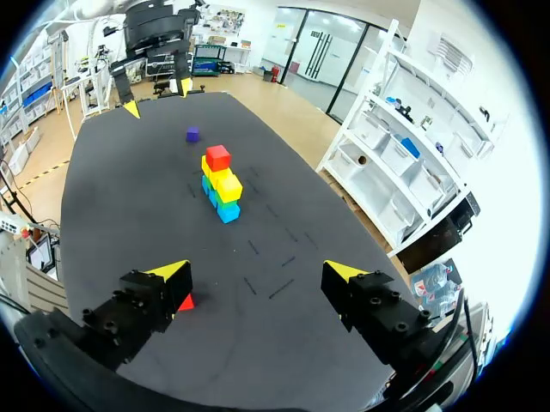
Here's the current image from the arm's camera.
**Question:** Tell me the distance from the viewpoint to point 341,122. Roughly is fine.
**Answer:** approx. 122 in

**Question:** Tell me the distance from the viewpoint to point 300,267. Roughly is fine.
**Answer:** approx. 13 in

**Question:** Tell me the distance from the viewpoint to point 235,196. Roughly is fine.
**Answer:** approx. 12 in

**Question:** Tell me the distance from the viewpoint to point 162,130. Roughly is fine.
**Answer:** approx. 18 in

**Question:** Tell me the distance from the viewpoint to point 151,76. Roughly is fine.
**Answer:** approx. 101 in

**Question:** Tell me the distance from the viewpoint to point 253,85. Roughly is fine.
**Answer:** approx. 125 in

